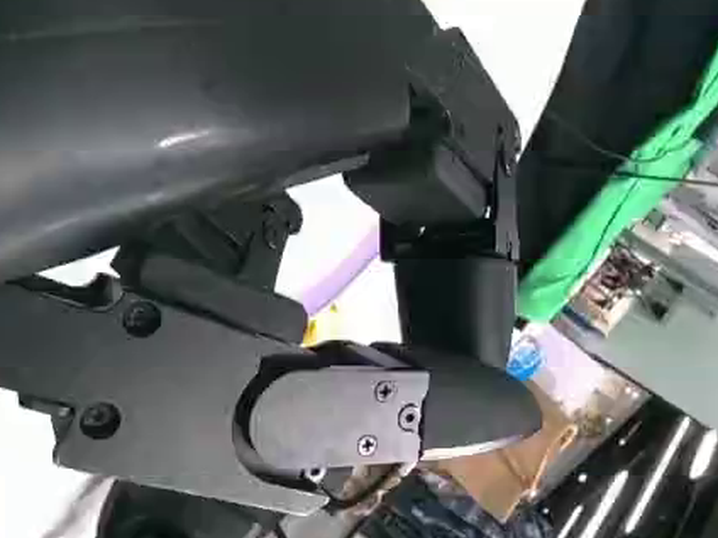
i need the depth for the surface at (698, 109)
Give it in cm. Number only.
84.6
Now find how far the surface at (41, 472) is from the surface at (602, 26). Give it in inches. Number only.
29.3
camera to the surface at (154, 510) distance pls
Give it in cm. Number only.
36.3
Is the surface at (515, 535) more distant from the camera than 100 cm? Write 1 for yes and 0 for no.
1
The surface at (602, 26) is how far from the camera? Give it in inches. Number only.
31.0
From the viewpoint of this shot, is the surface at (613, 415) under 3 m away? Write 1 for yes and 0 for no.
0
